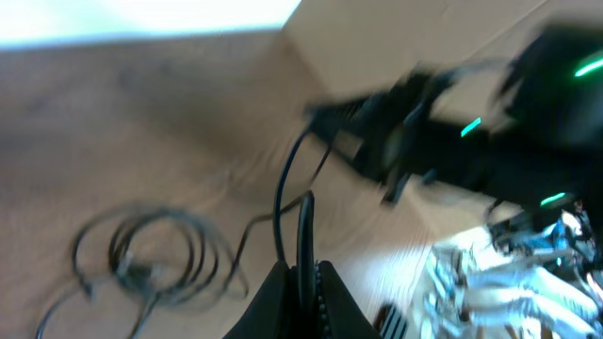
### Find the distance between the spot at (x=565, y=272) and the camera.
roughly 184 cm

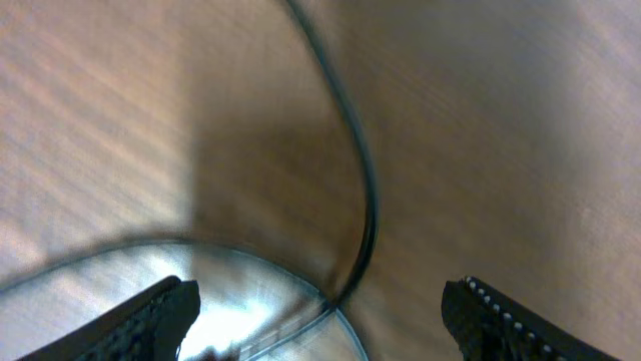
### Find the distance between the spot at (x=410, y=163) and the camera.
roughly 13 cm

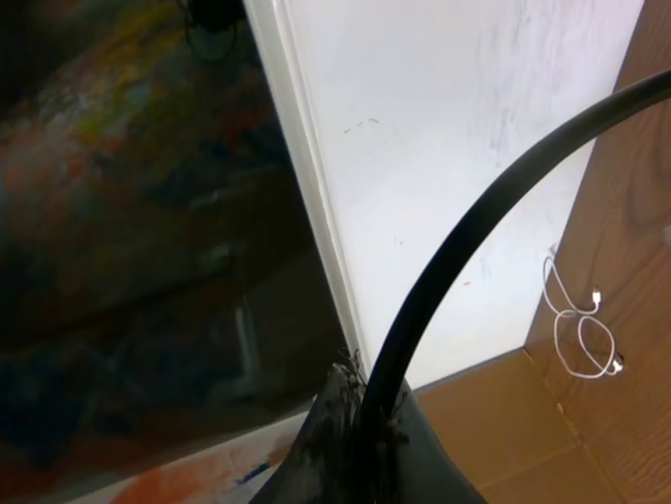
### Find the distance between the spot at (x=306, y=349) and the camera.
roughly 109 cm

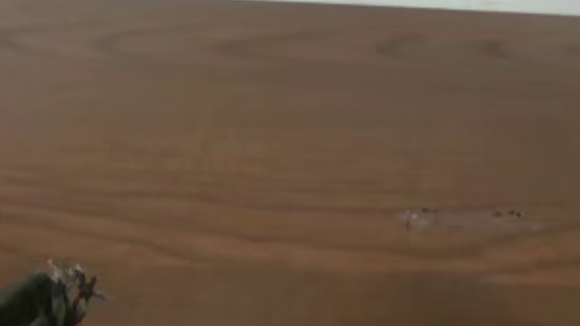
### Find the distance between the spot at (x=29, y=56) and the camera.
roughly 53 cm

